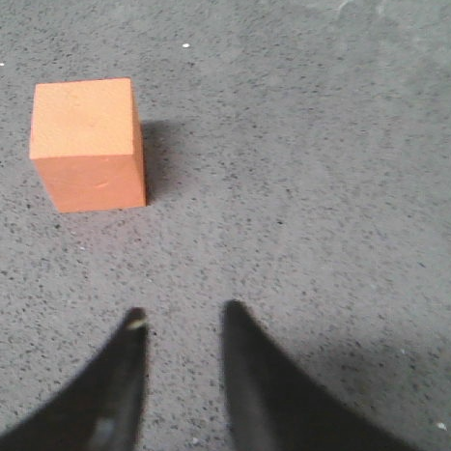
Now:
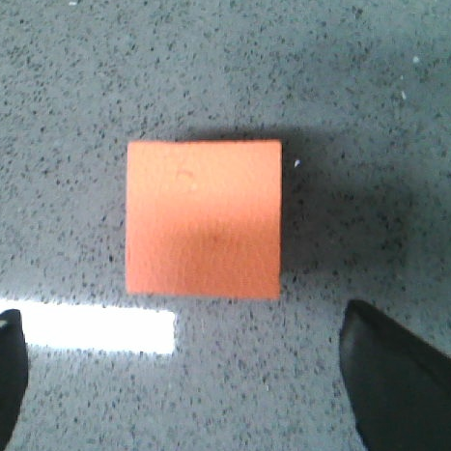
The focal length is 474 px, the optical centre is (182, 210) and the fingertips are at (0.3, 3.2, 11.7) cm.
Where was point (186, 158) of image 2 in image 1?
[72, 89]
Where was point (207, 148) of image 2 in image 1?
[85, 83]
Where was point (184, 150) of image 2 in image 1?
[71, 85]
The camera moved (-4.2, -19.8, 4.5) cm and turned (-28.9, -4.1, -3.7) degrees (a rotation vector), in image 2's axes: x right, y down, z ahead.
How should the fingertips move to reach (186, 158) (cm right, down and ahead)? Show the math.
In image 1: (72, 89)
Lens distortion: small
Without the rotation = (72, 89) rotated by (28.9, 4.1, 3.7) degrees = (98, -239)
Disparity in y = -239 - 158 = -397 px
Pixels from centre = -239 - 210 = -449 px
Depth = (focal length · move down - pixels from centre · move ahead) / disparity = (474 · (-19.8) - (-449) · 4.5) / (-397) = (-9385.2 - (-2020.5)) / (-397) = -7364.7 / (-397) = 18.6 cm
Right of the camera = (x - centre x) · depth / focal length = (186 - 182) · 18.6 / 474 = 0.2 cm
Down from the camera = (y - centre y) · depth / focal length = (158 - 210) · 18.6 / 474 = -2.0 cm
From the fingertips = (right, down, depth) - fingertips = (0.2, -2.0, 18.6) - (0.3, 3.2, 11.7) = (-0.1, -5.2, 6.9) cm
Between the fingers? no
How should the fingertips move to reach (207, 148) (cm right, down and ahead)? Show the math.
In image 1: (85, 83)
Lens distortion: small
Without the rotation = (85, 83) rotated by (28.9, 4.1, 3.7) degrees = (114, -249)
Disparity in y = -249 - 148 = -397 px
Pixels from centre = -249 - 210 = -459 px
Depth = (focal length · move down - pixels from centre · move ahead) / disparity = (474 · (-19.8) - (-459) · 4.5) / (-397) = (-9385.2 - (-2065.5)) / (-397) = -7319.7 / (-397) = 18.4 cm
Right of the camera = (x - centre x) · depth / focal length = (207 - 182) · 18.4 / 474 = 1.0 cm
Down from the camera = (y - centre y) · depth / focal length = (148 - 210) · 18.4 / 474 = -2.4 cm
From the fingertips = (right, down, depth) - fingertips = (1.0, -2.4, 18.4) - (0.3, 3.2, 11.7) = (0.7, -5.6, 6.7) cm
Between the fingers? no
